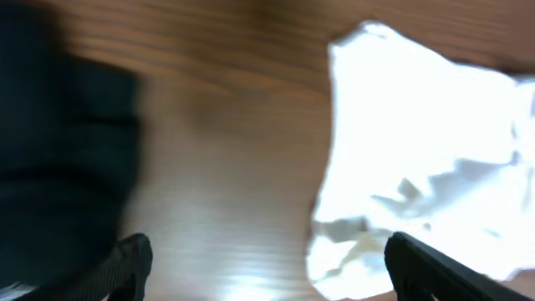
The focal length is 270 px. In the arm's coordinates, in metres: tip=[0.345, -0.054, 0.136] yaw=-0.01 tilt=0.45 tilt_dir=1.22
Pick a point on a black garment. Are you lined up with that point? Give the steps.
Black garment: pixel (69, 129)
Where the gripper would land: (242, 182)
Error right in the picture ≈ -0.121 m
Error up in the picture ≈ 0.044 m
Picture right, in the arm's axes = (cos(yaw), sin(yaw)) = (cos(-0.01), sin(-0.01)) = (1.000, -0.010)
Picture up, in the arm's axes = (-sin(yaw), cos(yaw)) = (0.010, 1.000)
Move = error right * picture right + error up * picture up = -0.121 * (1.000, -0.010) + 0.044 * (0.010, 1.000) = (-0.121, 0.045) m
Target = tip + move = (0.345, -0.054) + (-0.121, 0.045) = (0.224, -0.009) m
Length of the move = sqrt((-0.121)^2 + 0.045^2) = 0.129 m
Lined up (within 0.02 m)? 0.129 >= 0.02, so no
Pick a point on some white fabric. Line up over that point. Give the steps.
White fabric: pixel (428, 111)
Where the gripper would land: (242, 182)
Error right in the picture ≈ 0.178 m
Error up in the picture ≈ 0.067 m
Picture right, in the arm's axes = (cos(yaw), sin(yaw)) = (cos(-0.01), sin(-0.01)) = (1.000, -0.010)
Picture up, in the arm's axes = (-sin(yaw), cos(yaw)) = (0.010, 1.000)
Move = error right * picture right + error up * picture up = 0.178 * (1.000, -0.010) + 0.067 * (0.010, 1.000) = (0.179, 0.065) m
Target = tip + move = (0.345, -0.054) + (0.179, 0.065) = (0.524, 0.011) m
Length of the move = sqrt(0.179^2 + 0.065^2) = 0.190 m
Lined up before moving (within 0.02 m)? 0.190 >= 0.02, so no
